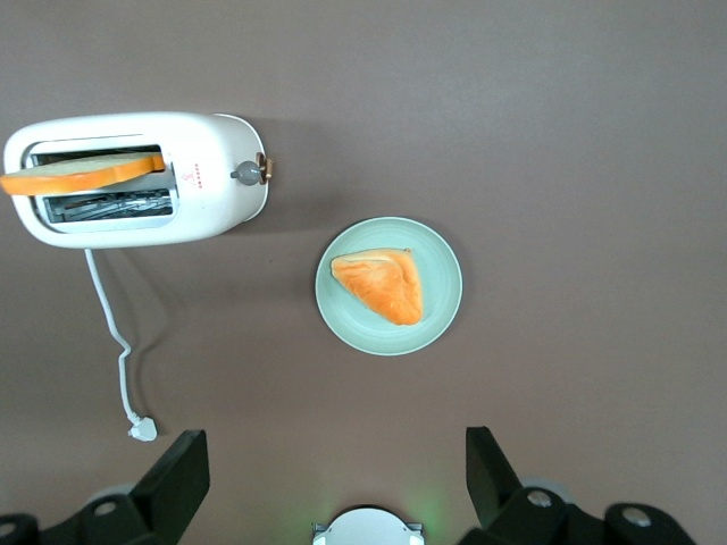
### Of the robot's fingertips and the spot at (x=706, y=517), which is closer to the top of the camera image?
The robot's fingertips

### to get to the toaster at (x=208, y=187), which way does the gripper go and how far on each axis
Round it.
Left: 15 centimeters, then up: 10 centimeters, then forward: 28 centimeters

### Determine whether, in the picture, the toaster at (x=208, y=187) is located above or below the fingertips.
Above

